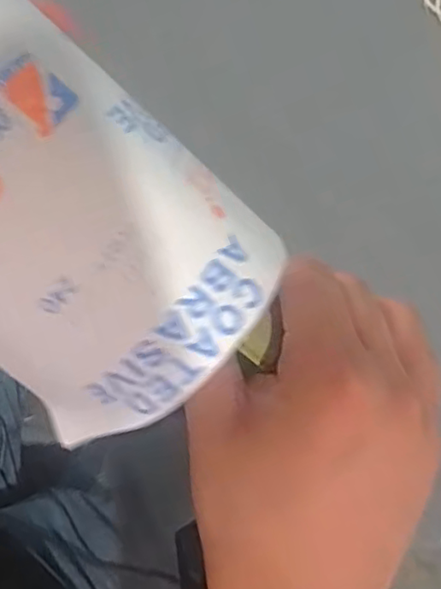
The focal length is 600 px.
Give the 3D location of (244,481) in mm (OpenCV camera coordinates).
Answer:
(6, 58, 206)

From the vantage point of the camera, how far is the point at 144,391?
17.0 cm

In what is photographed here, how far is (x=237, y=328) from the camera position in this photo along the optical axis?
0.549 feet

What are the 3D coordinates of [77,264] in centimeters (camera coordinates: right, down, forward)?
(-3.8, -0.9, 15.3)

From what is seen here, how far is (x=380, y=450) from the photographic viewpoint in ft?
0.66

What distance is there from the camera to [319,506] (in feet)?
0.64

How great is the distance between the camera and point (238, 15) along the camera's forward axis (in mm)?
612

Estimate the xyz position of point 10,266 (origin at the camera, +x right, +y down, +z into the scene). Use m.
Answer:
(-0.055, -0.008, 0.151)

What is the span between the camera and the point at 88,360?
16.6cm

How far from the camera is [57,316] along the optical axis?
15.9 centimetres

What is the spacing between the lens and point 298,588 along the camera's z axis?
0.670 ft

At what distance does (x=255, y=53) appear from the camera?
65.0 cm
